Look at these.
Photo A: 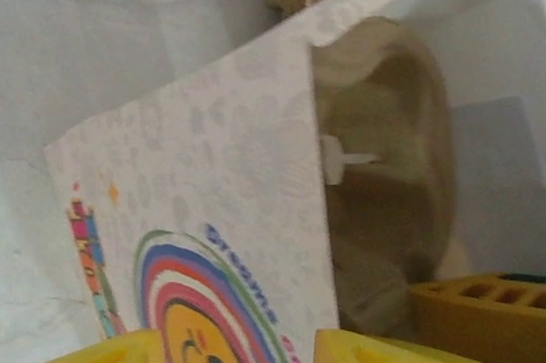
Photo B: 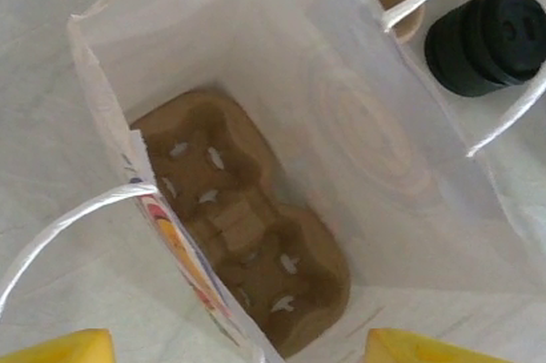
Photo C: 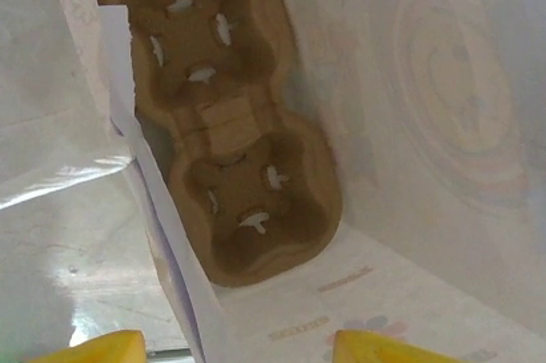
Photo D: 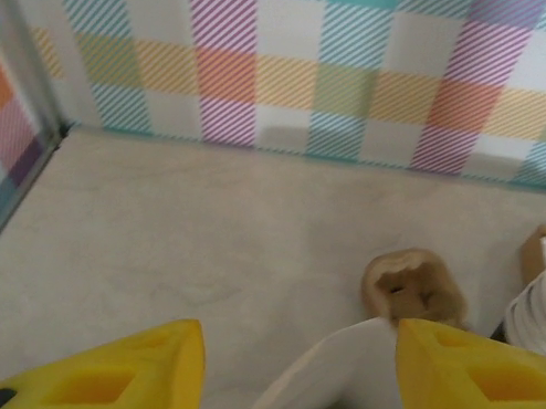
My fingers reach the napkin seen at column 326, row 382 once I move 0.021 m to the right, 0.188 m down and 0.141 m forward.
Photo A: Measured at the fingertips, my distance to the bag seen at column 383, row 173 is 0.136 m.
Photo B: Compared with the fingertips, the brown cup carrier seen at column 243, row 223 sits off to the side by 0.006 m to the right.
